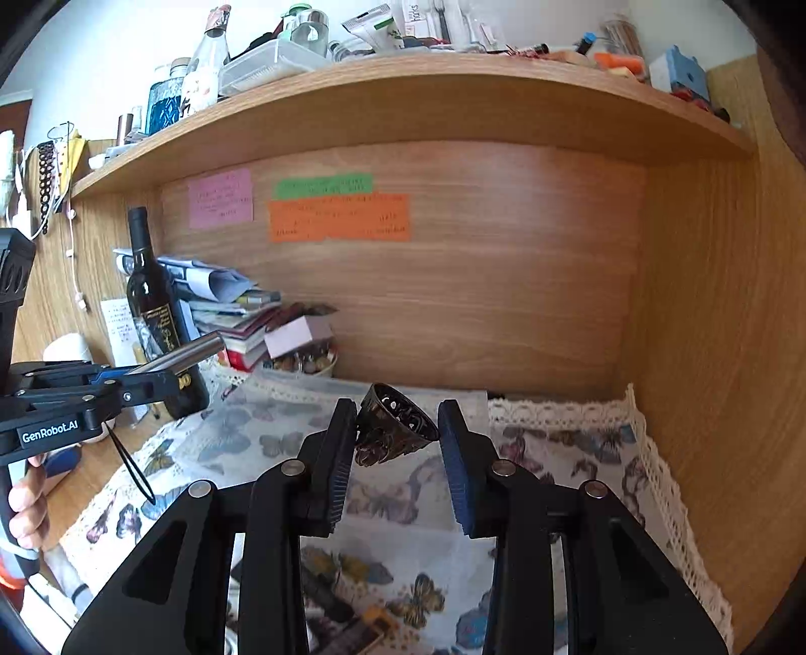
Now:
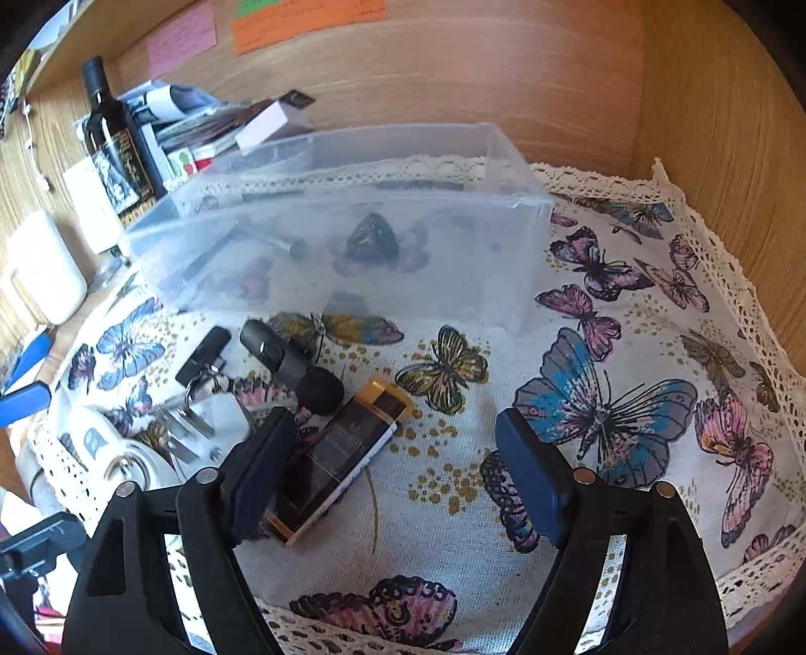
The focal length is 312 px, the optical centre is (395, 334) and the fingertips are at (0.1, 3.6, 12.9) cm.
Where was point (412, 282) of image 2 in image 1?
[403, 533]
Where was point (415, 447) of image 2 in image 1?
[394, 645]
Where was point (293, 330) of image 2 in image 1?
[318, 564]
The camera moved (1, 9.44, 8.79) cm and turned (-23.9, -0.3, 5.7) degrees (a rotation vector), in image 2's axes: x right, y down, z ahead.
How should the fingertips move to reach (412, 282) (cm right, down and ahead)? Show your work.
Same point in image 1: (403, 533)
Lens distortion: too large to triangulate
Estimated depth ≈ 14.6 cm
Right of the camera = (x - centre x) × depth / focal length = (412 - 395) × 14.6 / 312 = 0.8 cm
Down from the camera = (y - centre y) × depth / focal length = (282 - 334) × 14.6 / 312 = -2.4 cm
From the fingertips = (right, down, depth) - fingertips = (0.8, -2.4, 14.6) - (0.1, 3.6, 12.9) = (0.7, -6.0, 1.7) cm
Between the fingers? no
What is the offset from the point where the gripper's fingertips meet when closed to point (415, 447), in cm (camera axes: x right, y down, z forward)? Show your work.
Same point in image 1: (394, 645)
Lens distortion: too large to triangulate
Estimated depth ≈ 11.9 cm
Right of the camera ≈ 0.8 cm
Down from the camera ≈ 4.5 cm
From the fingertips = (right, down, depth) - fingertips = (0.8, 4.5, 11.9) - (0.1, 3.6, 12.9) = (0.7, 0.9, -1.0) cm
Between the fingers? yes
